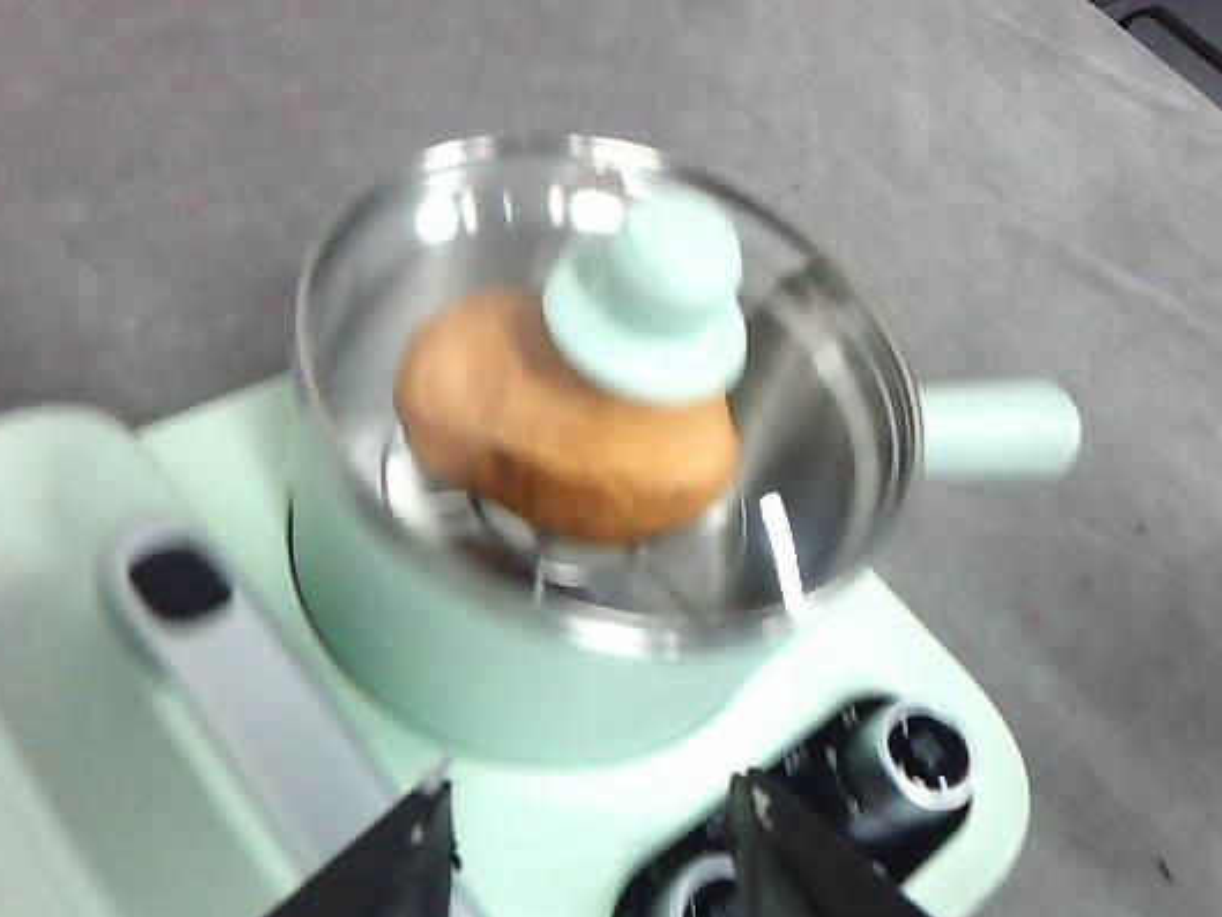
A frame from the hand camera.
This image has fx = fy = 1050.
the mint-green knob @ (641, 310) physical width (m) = 0.044
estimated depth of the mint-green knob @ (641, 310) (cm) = 23.1
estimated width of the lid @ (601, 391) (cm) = 15.5
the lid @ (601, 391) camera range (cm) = 26.1
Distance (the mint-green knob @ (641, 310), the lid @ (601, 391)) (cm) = 3.4
